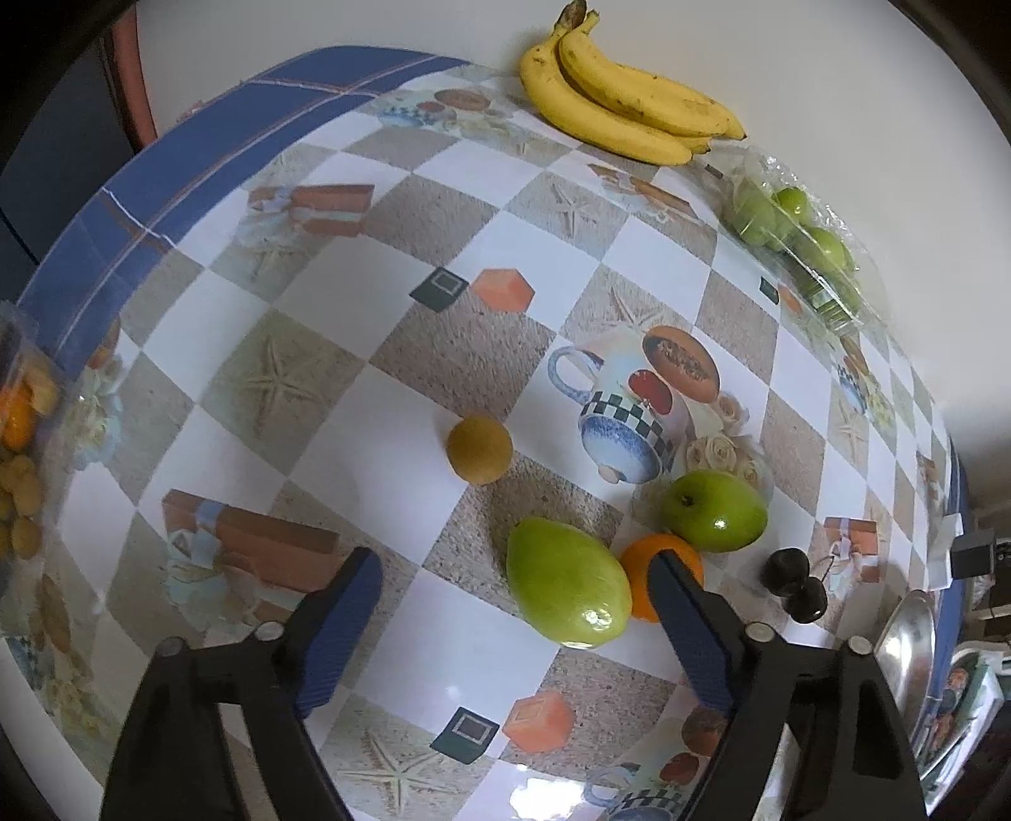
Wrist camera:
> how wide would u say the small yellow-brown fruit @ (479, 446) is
Roughly 2.4 centimetres.
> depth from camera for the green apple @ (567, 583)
12.0 centimetres, roughly.
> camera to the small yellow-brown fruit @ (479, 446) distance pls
14.0 centimetres.
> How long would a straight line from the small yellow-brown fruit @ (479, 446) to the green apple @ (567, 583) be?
Just about 5.7 centimetres.
